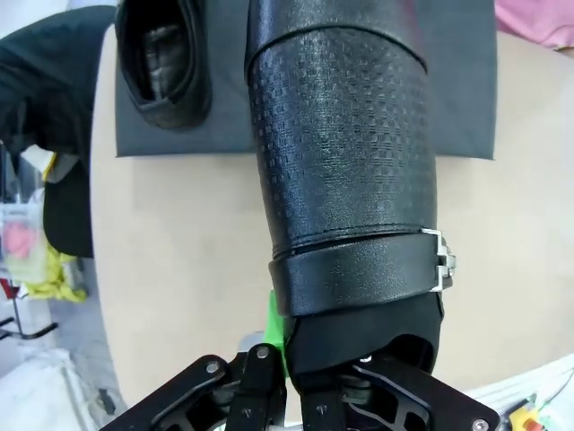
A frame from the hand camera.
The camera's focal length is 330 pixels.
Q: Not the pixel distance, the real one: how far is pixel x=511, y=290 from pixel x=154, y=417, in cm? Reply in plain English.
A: Pixel x=511, y=290 and pixel x=154, y=417 sit about 52.0 cm from each other.
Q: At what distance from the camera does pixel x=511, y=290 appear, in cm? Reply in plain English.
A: Pixel x=511, y=290 sits 41.9 cm from the camera.
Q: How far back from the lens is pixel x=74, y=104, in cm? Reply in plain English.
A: Pixel x=74, y=104 appears at a camera distance of 62.4 cm.
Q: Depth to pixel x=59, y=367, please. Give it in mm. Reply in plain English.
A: In this image, the depth of pixel x=59, y=367 is roughly 1269 mm.
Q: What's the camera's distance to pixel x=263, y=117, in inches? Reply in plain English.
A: Pixel x=263, y=117 sits 4.3 in from the camera.
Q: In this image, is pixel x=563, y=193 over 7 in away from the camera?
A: Yes
